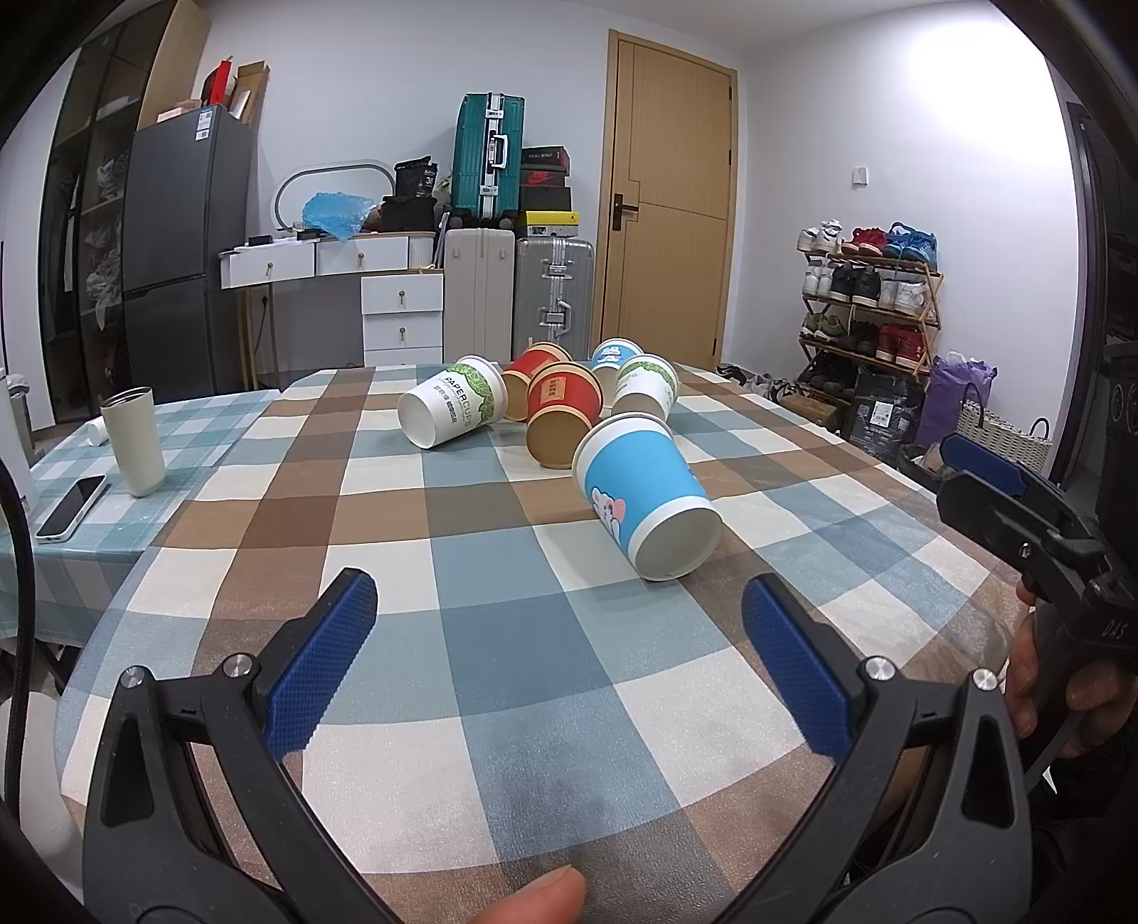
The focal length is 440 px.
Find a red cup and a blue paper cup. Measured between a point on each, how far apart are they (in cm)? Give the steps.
Red cup: pixel (562, 396), depth ≈ 35.2 cm
Blue paper cup: pixel (630, 470), depth ≈ 23.8 cm
Gap in the image plane ≈ 6.5 cm
Depth gap = 35.2 − 23.8 = 11.4 cm
Distance = √(gap in the image plane² + depth gap²) = √(6.5² + 11.4²) = 13.1 cm
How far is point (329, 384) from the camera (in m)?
0.56
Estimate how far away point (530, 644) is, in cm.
18.7
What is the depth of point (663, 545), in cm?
21.6
